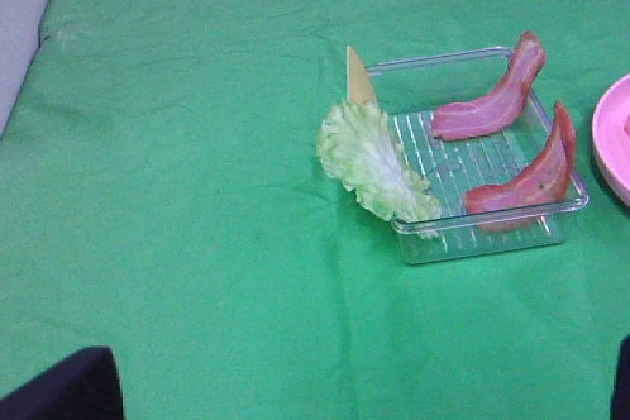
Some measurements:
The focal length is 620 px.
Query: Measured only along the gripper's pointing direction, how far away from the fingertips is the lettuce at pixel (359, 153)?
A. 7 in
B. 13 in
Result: B
